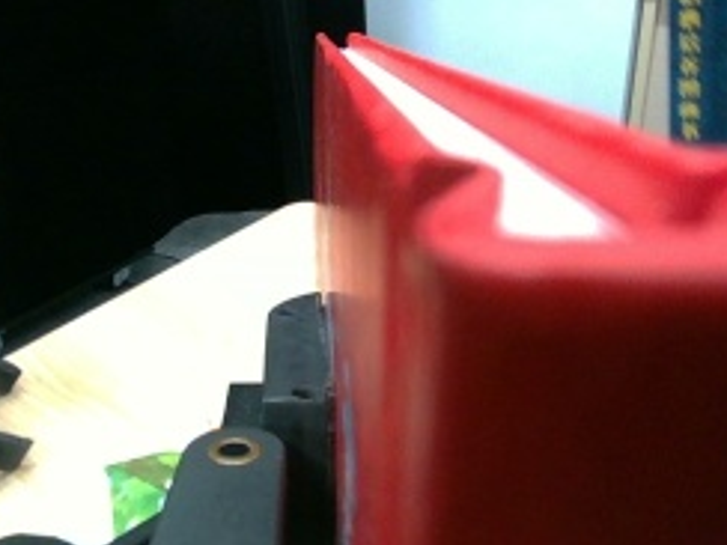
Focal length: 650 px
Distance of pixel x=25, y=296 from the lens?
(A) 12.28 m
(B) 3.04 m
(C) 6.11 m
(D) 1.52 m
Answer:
(D) 1.52 m
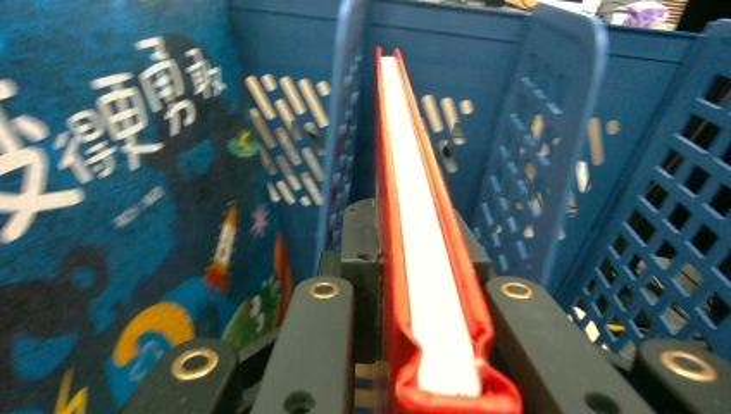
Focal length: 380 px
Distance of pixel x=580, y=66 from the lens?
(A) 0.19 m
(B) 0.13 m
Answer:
(B) 0.13 m
